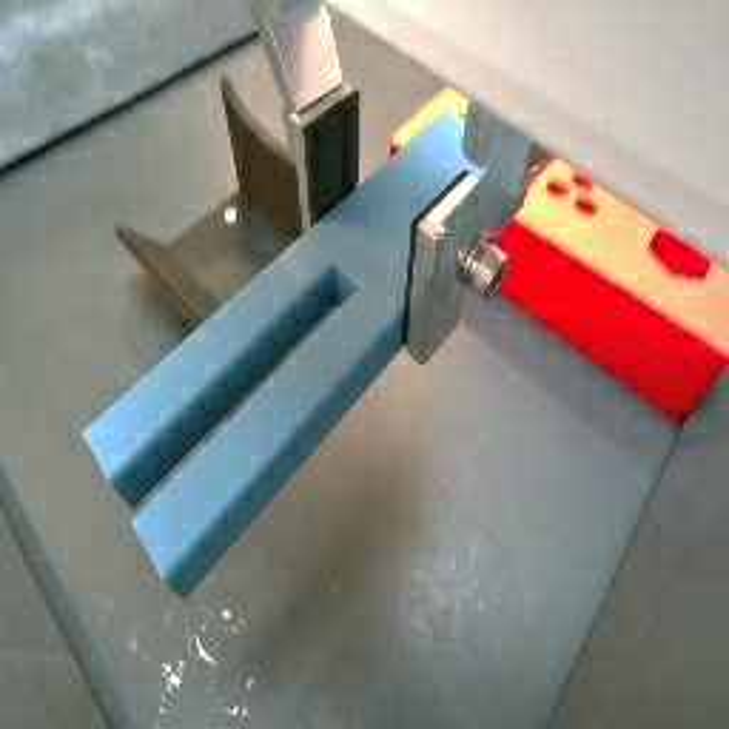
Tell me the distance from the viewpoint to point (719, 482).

Approx. 218mm.

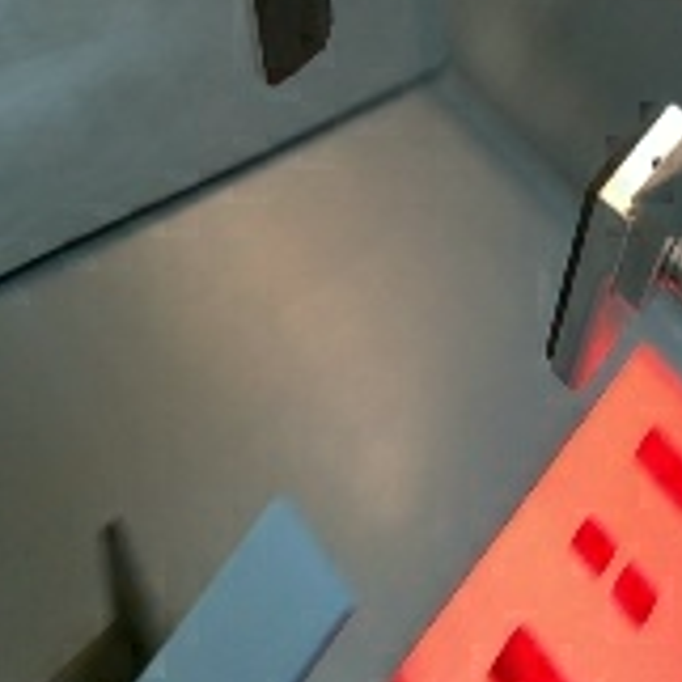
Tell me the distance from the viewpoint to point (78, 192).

Approx. 403mm.

